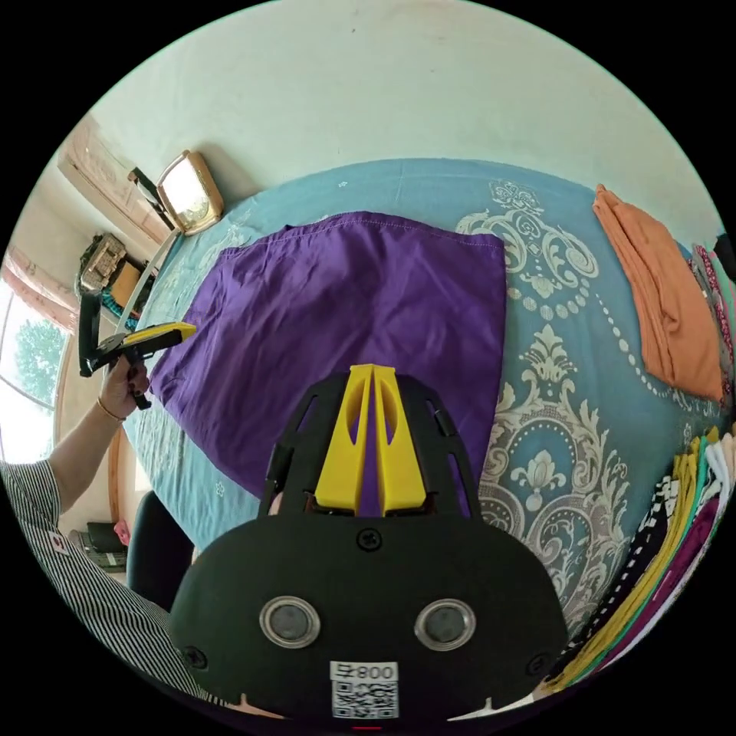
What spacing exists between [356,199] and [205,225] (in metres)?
0.86

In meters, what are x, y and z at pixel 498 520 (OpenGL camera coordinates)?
(0.136, -0.156, -0.174)

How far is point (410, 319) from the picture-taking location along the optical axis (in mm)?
260

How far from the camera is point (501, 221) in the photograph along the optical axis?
0.927ft

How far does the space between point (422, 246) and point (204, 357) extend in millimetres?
457

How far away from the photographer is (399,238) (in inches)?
11.25

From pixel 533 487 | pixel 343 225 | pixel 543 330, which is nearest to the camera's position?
pixel 533 487

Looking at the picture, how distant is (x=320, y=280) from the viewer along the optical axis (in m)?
0.31

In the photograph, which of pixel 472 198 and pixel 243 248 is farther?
pixel 243 248

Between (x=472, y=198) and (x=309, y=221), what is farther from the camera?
(x=309, y=221)

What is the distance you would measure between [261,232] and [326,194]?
0.667 feet

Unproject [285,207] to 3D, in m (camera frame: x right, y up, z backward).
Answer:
(-0.248, 0.481, -0.483)

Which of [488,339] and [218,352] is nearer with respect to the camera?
[488,339]

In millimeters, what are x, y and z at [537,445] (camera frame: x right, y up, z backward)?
(182, -77, -185)

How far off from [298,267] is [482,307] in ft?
1.01

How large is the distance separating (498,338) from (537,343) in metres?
0.06

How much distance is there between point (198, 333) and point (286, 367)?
324 mm

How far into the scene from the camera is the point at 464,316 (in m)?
0.24

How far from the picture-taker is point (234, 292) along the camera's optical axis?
0.39 metres

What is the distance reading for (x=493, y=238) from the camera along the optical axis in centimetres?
25.8

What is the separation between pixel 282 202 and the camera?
0.50m

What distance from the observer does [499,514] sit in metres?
0.18

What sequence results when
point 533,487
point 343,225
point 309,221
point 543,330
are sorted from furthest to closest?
point 309,221
point 343,225
point 543,330
point 533,487
